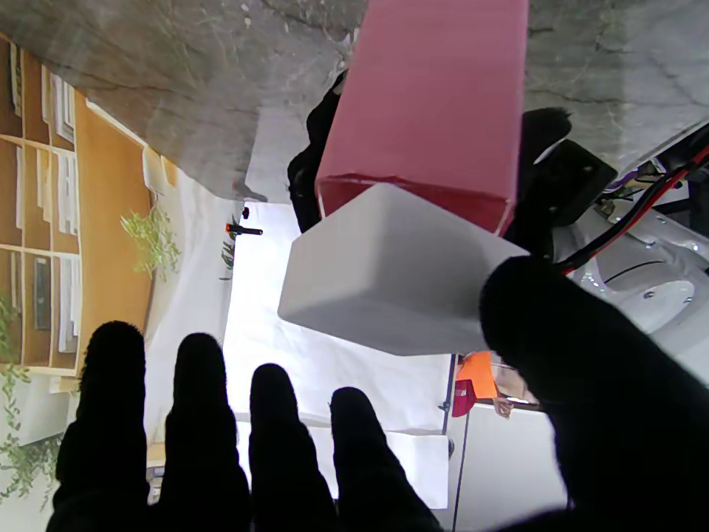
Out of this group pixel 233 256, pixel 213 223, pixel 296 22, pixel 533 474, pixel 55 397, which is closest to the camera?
pixel 296 22

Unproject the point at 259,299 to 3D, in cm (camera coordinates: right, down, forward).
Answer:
(-26.6, 9.4, 109.7)

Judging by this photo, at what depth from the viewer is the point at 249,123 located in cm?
52.8

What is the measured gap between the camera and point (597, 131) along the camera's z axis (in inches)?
18.45

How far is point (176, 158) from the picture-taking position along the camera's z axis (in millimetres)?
688

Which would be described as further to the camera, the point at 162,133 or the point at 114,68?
the point at 162,133

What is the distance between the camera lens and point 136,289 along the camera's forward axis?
54.2 cm

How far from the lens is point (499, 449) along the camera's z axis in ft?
12.089

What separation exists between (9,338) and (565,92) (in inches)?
22.28

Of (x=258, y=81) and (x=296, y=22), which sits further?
(x=258, y=81)

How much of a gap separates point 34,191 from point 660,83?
59.9cm

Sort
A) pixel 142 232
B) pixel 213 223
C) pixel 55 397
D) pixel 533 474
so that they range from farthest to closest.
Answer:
pixel 533 474 > pixel 213 223 > pixel 142 232 > pixel 55 397

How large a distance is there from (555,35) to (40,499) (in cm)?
63.2

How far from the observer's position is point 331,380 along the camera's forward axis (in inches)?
67.52

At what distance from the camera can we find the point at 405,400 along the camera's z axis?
182.9 centimetres

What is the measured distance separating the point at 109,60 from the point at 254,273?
2.361 ft

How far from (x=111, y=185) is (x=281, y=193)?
38.1 centimetres

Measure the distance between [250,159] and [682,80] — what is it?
53.3 centimetres

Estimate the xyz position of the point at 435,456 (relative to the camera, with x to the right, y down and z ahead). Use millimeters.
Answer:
(345, 834, 1816)

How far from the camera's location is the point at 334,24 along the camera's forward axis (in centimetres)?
33.1

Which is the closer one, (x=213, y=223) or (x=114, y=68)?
(x=114, y=68)

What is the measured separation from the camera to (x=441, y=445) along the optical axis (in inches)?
72.05

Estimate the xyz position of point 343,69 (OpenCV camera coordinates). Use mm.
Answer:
(-12, -189, 390)
